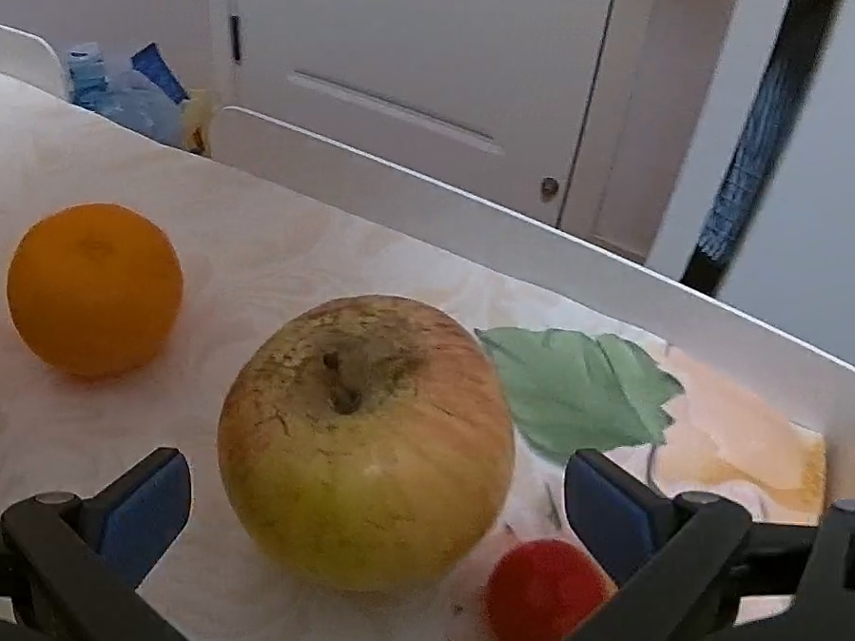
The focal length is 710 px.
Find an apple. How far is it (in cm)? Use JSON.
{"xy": [365, 447], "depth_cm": 14.5}
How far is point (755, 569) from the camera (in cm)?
8.0
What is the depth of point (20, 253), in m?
0.210
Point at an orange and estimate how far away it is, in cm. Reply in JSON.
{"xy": [96, 280], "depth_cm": 20.2}
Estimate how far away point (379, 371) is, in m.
0.157
